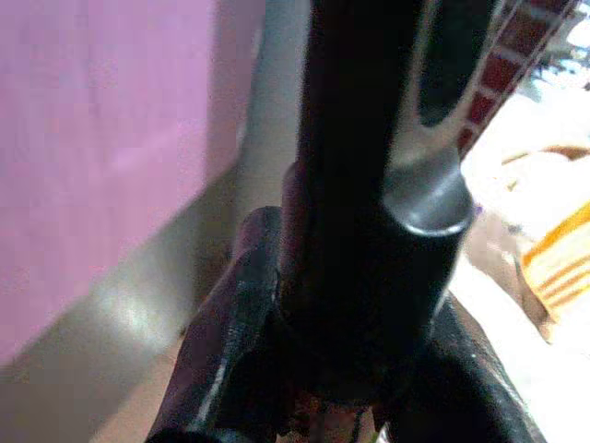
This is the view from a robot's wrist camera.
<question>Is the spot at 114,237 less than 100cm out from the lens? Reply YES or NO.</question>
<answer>YES.</answer>
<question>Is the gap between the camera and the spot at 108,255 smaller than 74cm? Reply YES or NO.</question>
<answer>YES.</answer>
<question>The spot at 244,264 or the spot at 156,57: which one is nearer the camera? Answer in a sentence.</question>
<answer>The spot at 244,264 is in front.</answer>
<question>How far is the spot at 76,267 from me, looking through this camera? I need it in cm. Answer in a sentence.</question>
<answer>It's 37.8cm away.</answer>
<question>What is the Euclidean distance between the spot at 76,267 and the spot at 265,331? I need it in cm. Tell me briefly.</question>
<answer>approx 38.8cm</answer>
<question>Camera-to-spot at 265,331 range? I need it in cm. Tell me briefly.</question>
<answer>Depth: 6.0cm.</answer>
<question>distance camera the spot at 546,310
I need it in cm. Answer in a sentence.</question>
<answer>It's 116.7cm away.</answer>
